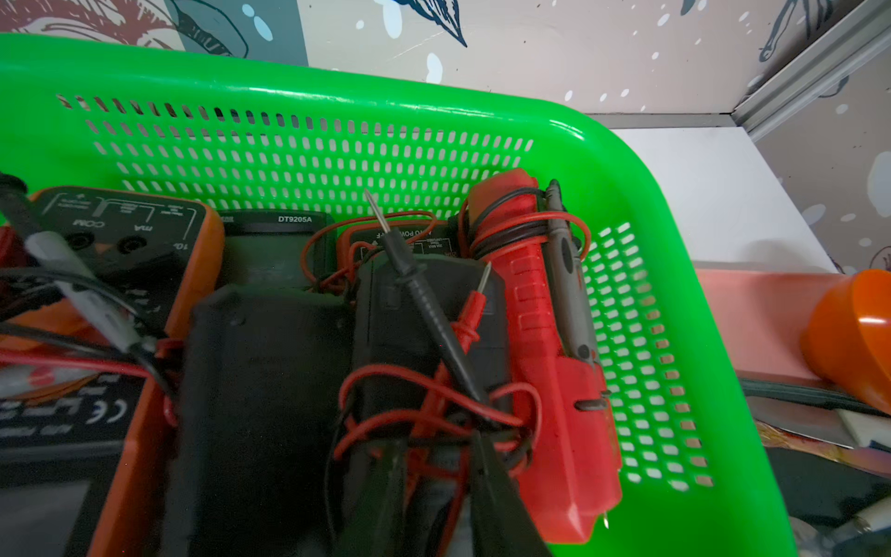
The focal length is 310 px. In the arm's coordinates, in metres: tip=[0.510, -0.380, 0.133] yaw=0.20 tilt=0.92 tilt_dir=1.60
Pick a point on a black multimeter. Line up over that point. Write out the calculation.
Black multimeter: at (267, 235)
Going straight down, the gripper lands at: (434, 447)
Gap right in the image ~ -0.091 m
Gap up in the image ~ 0.108 m
Image right, in the arm's axes = (cos(yaw), sin(yaw)) = (cos(0.20), sin(0.20)) = (0.980, 0.199)
Image up, in the arm's axes = (-sin(yaw), cos(yaw)) = (-0.199, 0.980)
Move = gap right * image right + gap up * image up = -0.091 * (0.980, 0.199) + 0.108 * (-0.199, 0.980) = (-0.111, 0.088) m
Goal = tip + move = (0.510, -0.380) + (-0.111, 0.088) = (0.399, -0.292) m
Length of the move = sqrt((-0.111)**2 + 0.088**2) = 0.142 m
Already lined up (within 0.02 m)? 0.142 >= 0.02, so no
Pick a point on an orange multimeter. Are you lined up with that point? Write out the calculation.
Orange multimeter: at (94, 437)
Going straight down, the gripper lands at: (434, 447)
Gap right in the image ~ -0.110 m
Gap up in the image ~ 0.004 m
Image right, in the arm's axes = (cos(yaw), sin(yaw)) = (cos(0.20), sin(0.20)) = (0.980, 0.199)
Image up, in the arm's axes = (-sin(yaw), cos(yaw)) = (-0.199, 0.980)
Move = gap right * image right + gap up * image up = -0.110 * (0.980, 0.199) + 0.004 * (-0.199, 0.980) = (-0.109, -0.018) m
Goal = tip + move = (0.510, -0.380) + (-0.109, -0.018) = (0.401, -0.398) m
Length of the move = sqrt((-0.109)**2 + (-0.018)**2) = 0.110 m
Lined up (within 0.02 m)? 0.110 >= 0.02, so no
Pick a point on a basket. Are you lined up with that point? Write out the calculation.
Basket: at (227, 132)
Going straight down, the gripper lands at: (434, 447)
Gap right in the image ~ -0.108 m
Gap up in the image ~ 0.141 m
Image right, in the arm's axes = (cos(yaw), sin(yaw)) = (cos(0.20), sin(0.20)) = (0.980, 0.199)
Image up, in the arm's axes = (-sin(yaw), cos(yaw)) = (-0.199, 0.980)
Move = gap right * image right + gap up * image up = -0.108 * (0.980, 0.199) + 0.141 * (-0.199, 0.980) = (-0.134, 0.117) m
Goal = tip + move = (0.510, -0.380) + (-0.134, 0.117) = (0.376, -0.263) m
Length of the move = sqrt((-0.134)**2 + 0.117**2) = 0.178 m
Lined up (within 0.02 m)? 0.178 >= 0.02, so no
